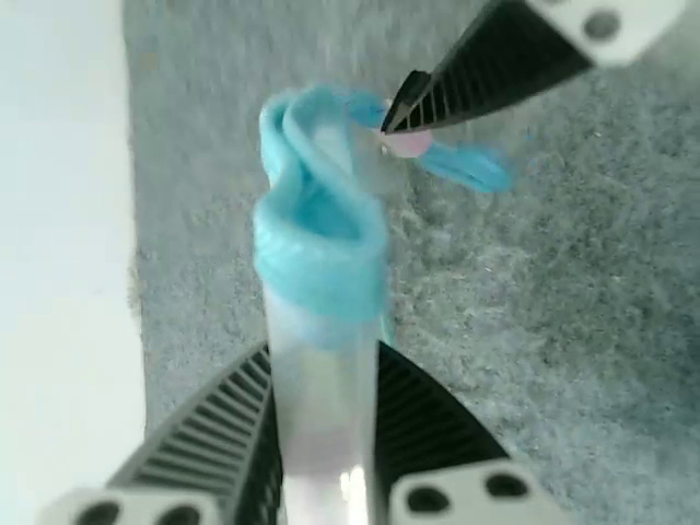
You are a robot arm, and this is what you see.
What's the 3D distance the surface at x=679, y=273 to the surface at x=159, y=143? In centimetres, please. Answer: It comes to 41.0 cm.
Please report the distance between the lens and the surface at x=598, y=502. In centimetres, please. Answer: The surface at x=598, y=502 sits about 26.4 cm away.
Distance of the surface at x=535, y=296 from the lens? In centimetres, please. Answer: Maybe 27.2 cm.
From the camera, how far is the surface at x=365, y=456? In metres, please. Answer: Maybe 0.102 m.
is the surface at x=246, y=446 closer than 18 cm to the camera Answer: yes
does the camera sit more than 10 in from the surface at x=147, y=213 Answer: yes
